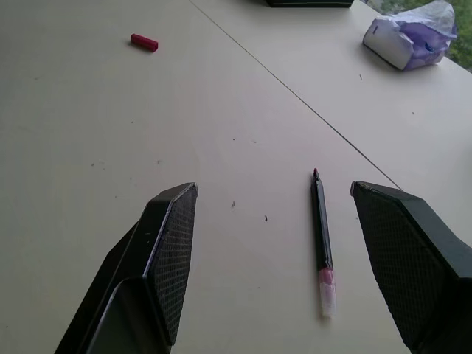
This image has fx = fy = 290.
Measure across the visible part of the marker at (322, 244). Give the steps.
Actual span: about 13.2 cm
Edges: (314, 172), (330, 316)
Apparent span = sqrt((330 - 314)^2 + (316 - 172)^2) = 145 px
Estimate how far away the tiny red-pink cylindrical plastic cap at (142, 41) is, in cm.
37.3
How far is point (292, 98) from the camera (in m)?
0.381
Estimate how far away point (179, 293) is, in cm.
7.7
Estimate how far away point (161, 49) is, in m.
0.387
